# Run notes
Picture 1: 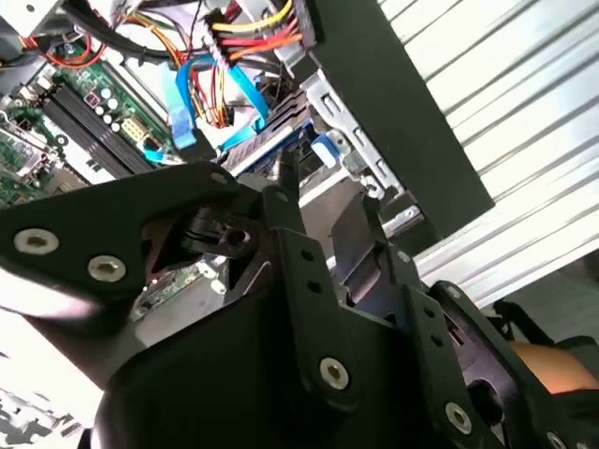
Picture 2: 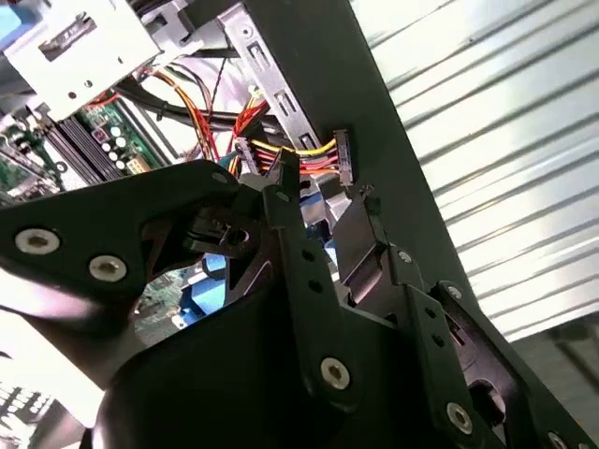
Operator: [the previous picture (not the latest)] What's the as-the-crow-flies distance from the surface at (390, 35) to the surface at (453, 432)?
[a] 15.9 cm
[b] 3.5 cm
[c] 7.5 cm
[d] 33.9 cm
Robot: [a] 15.9 cm
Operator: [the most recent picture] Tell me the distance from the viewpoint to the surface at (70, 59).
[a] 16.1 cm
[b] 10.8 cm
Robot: [a] 16.1 cm
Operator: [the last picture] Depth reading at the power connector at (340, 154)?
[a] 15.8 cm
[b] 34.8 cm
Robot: [a] 15.8 cm
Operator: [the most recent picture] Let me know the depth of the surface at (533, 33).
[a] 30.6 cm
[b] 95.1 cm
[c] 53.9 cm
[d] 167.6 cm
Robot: [a] 30.6 cm
